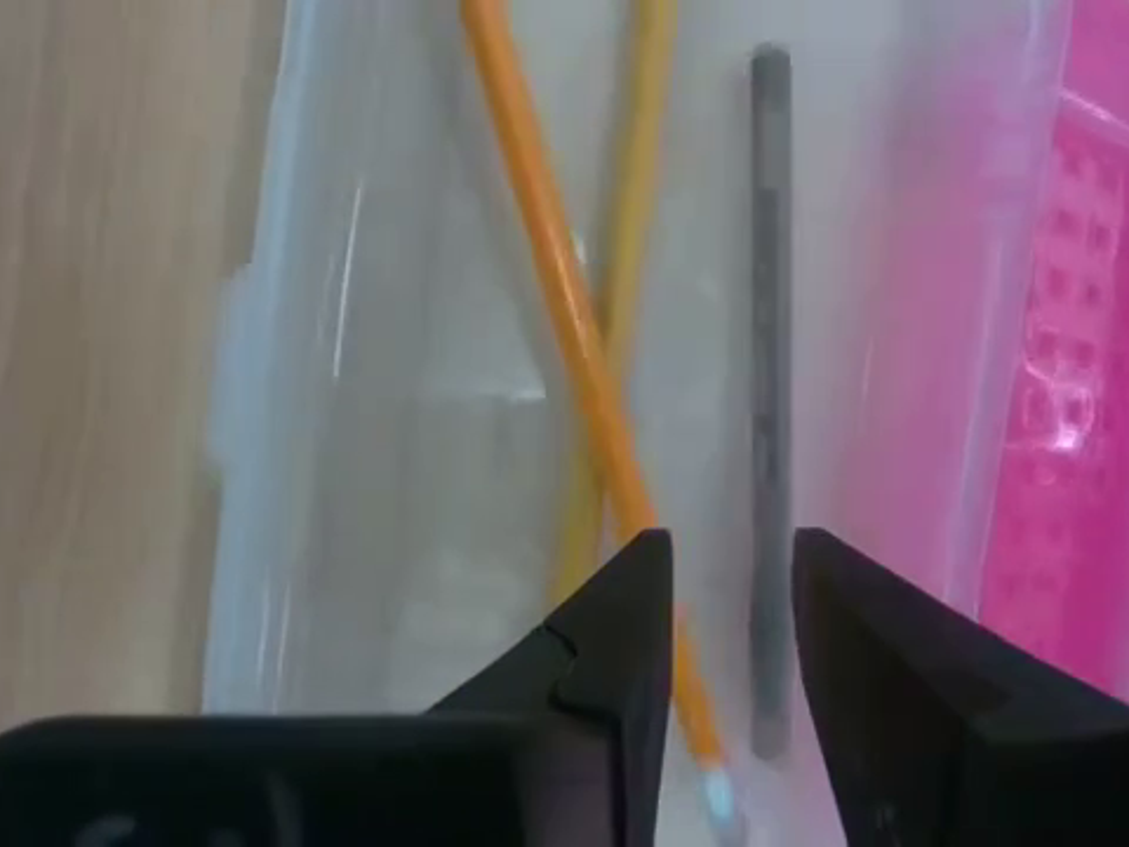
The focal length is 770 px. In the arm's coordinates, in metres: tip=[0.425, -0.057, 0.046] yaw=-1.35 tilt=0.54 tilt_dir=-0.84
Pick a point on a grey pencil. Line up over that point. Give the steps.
Grey pencil: at (770, 375)
Spot straight below the gripper: (599, 496)
Offset right in the image: about 0.040 m
Offset up in the image: about 0.024 m
Image right, in the arm's axes = (cos(yaw), sin(yaw)) = (cos(-1.35), sin(-1.35)) = (0.219, -0.976)
Image up, in the arm's axes = (-sin(yaw), cos(yaw)) = (0.976, 0.219)
Move = offset right * image right + offset up * image up = 0.040 * (0.219, -0.976) + 0.024 * (0.976, 0.219) = (0.032, -0.034) m
Target = tip + move = (0.425, -0.057) + (0.032, -0.034) = (0.457, -0.091) m
Length of the move = sqrt(0.032^2 + (-0.034)^2) = 0.047 m
Lined up before moving (within 0.02 m)? 0.047 >= 0.02, so no
